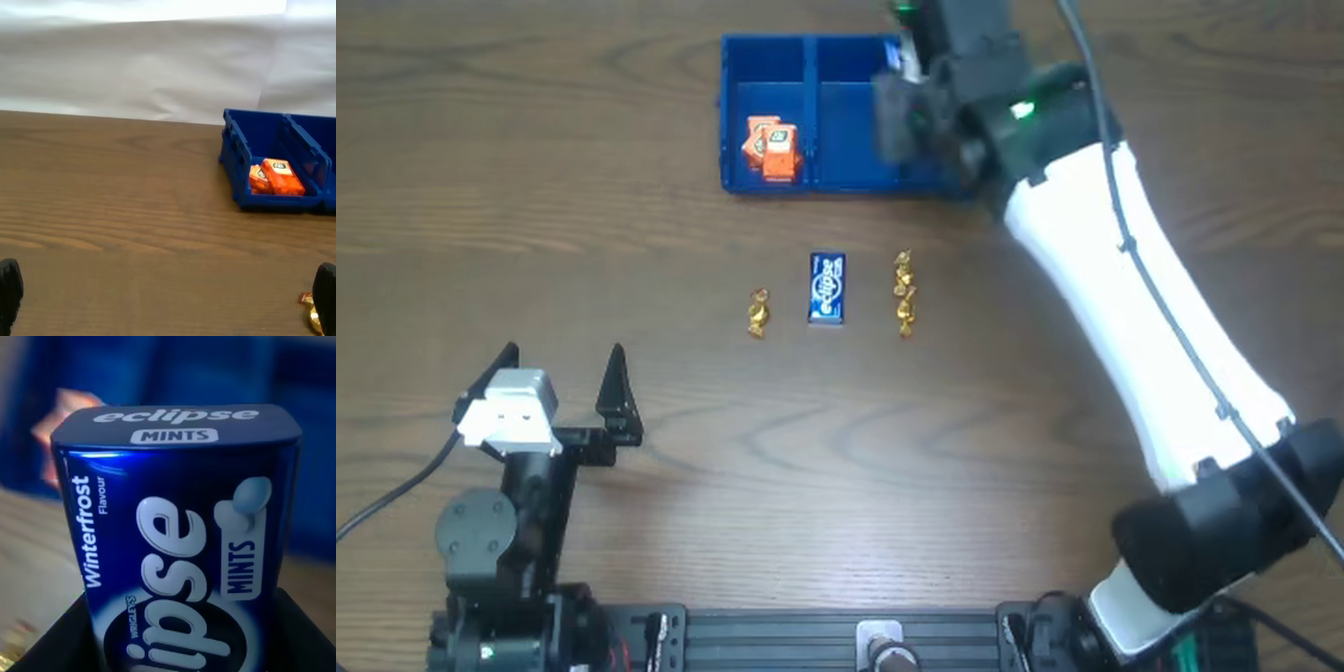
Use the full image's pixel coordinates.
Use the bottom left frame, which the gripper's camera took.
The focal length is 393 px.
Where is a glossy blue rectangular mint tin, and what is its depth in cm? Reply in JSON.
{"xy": [172, 537], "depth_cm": 6.1}
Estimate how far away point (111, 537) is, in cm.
6.2
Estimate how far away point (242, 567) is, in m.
0.063
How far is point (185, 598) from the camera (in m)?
0.065
